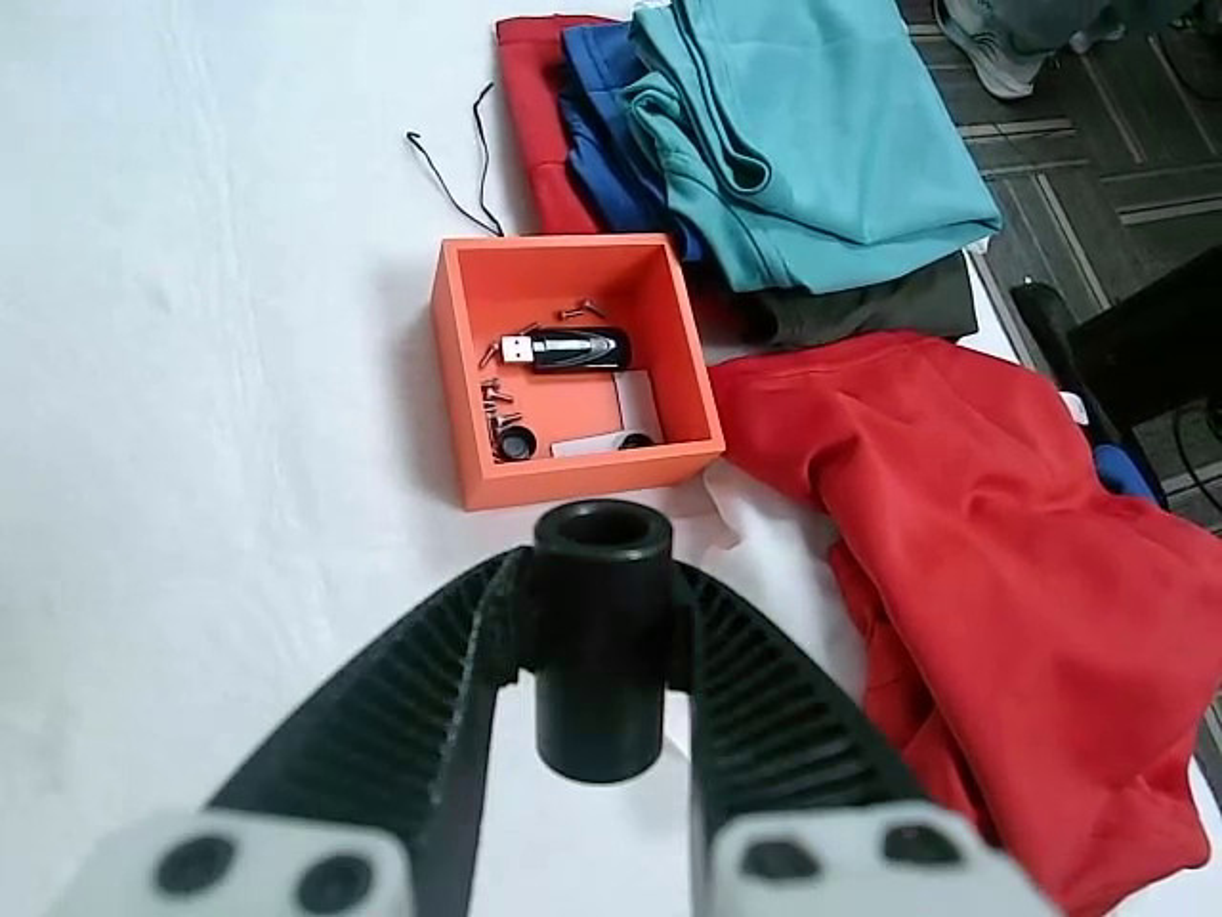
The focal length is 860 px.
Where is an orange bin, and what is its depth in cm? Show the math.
Location: (575, 365)
Edges: (444, 376), (698, 344)
Span in the image = sqrt((698 - 444)^2 + (376 - 344)^2) = 256 px
Physical span ≈ 10.6 cm
Depth = focal length * physical span / span in the image = 860 * 10.6 / 256 = 35.6 cm
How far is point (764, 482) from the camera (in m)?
0.356
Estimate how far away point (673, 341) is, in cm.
37.4
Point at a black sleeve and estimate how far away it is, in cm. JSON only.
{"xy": [602, 652], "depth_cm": 13.2}
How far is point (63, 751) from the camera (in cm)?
29.1
